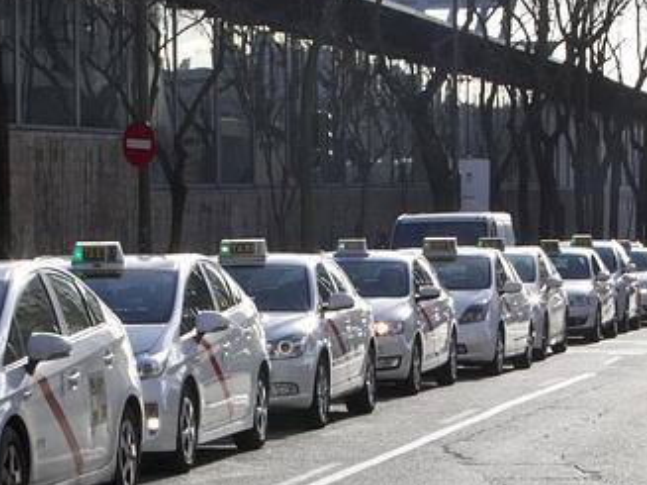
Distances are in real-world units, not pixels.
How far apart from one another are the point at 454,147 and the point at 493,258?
2561 centimetres

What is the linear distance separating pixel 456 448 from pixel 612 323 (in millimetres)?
23627

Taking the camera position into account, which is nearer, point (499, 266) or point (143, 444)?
point (143, 444)

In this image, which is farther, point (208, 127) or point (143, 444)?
point (208, 127)

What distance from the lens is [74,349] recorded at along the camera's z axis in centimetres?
1326

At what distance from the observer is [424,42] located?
70.9 metres

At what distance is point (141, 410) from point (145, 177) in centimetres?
1751

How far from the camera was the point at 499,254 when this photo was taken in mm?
30829

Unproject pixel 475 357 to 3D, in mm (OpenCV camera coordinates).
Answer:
(1909, 1439, 29131)

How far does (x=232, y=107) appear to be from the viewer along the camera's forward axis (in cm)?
5812

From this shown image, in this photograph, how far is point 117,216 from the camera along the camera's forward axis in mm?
43540

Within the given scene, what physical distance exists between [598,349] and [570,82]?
30.2m

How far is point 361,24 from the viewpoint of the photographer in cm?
6353

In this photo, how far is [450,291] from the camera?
1166 inches

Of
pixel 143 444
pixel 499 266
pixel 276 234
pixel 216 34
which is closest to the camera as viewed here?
pixel 143 444

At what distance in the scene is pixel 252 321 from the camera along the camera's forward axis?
18173mm

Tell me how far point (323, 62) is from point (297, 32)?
259 inches

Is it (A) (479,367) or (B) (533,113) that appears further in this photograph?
(B) (533,113)

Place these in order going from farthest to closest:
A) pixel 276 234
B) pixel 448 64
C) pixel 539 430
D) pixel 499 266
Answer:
1. pixel 448 64
2. pixel 276 234
3. pixel 499 266
4. pixel 539 430

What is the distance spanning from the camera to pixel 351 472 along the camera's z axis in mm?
16027

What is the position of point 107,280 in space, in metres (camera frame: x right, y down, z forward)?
(-1.60, 0.28, 17.13)

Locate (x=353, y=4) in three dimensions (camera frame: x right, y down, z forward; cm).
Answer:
(78, -622, 6087)

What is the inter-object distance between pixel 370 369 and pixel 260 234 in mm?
36232
